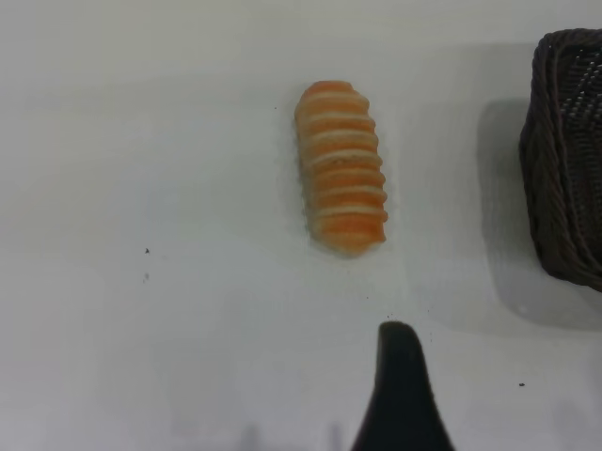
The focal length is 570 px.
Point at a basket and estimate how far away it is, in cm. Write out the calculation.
Position in the image: (561, 136)
Endpoints: (560, 31), (560, 278)
Size in the image = 278 − 31 = 247 px
Real size ≈ 18.2 cm
Depth = focal length × real size ÷ size in the image = 570 × 18.2 ÷ 247 = 42.0 cm
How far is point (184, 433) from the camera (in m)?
0.402
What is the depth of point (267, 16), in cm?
53.0
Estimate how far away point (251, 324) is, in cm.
43.0
